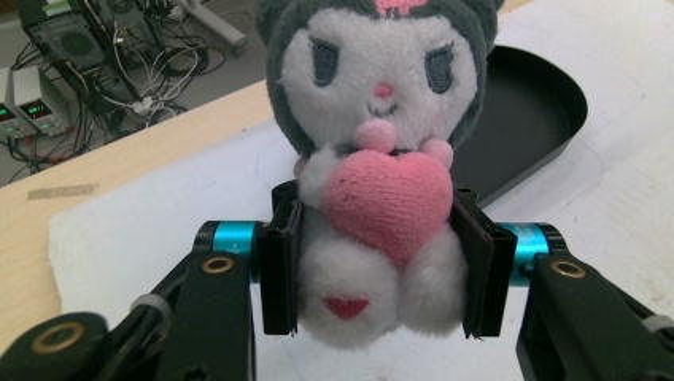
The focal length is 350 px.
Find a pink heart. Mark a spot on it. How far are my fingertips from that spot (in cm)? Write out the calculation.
Where the fingertips would meet: at (366, 213), depth ≈ 11.4 cm
Pink heart: at (387, 196), depth ≈ 6.8 cm
Ahead = object depth - fingertip depth = 6.8 - 11.4 = -4.6 cm
Right of the fingertips ≈ 0.0 cm
Down from the fingertips ≈ -0.6 cm
Total distance = √(ahead² + right² + down²) = √((-4.6)² + 0.0² + (-0.6)²) = 4.6 cm
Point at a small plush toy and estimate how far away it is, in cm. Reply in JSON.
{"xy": [377, 62], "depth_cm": 6.7}
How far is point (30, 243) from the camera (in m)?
0.310
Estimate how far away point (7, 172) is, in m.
1.160
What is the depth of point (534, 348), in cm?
7.0
